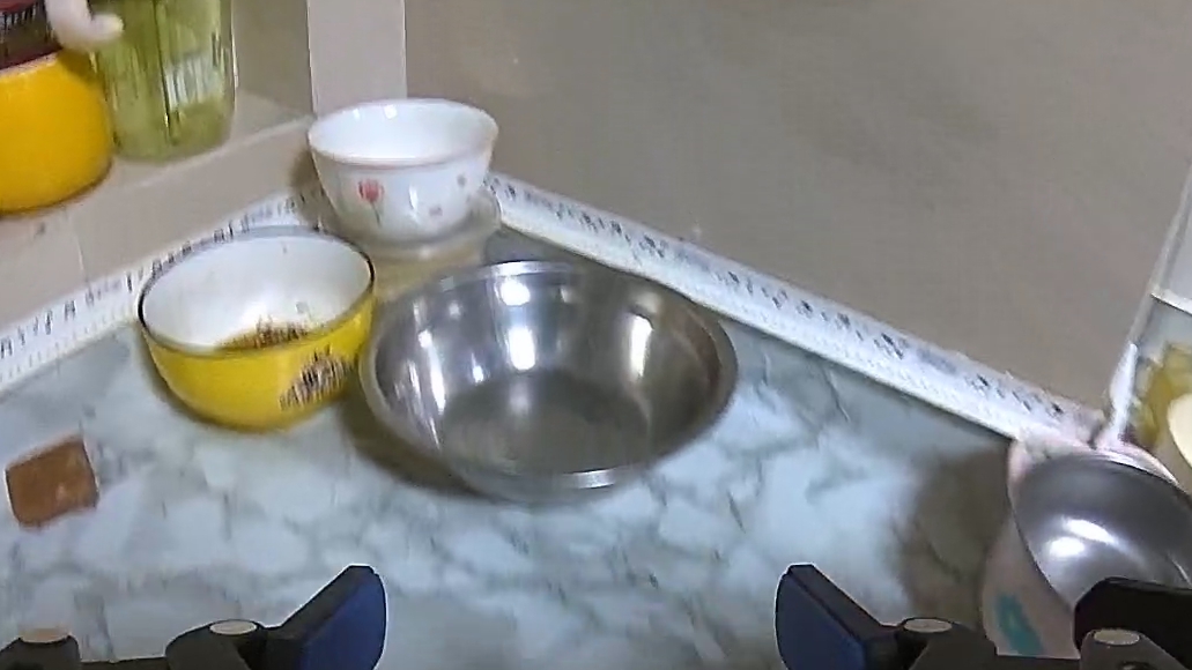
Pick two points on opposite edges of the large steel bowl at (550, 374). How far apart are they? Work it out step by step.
Physical size ≈ 18.4 cm
Edges: (360, 389), (737, 370)
Size in pixels = √((737 − 360)² + (389 − 370)²) = 377 px
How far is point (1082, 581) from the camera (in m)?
0.356
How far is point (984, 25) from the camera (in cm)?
33.4
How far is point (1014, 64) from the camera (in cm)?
33.4
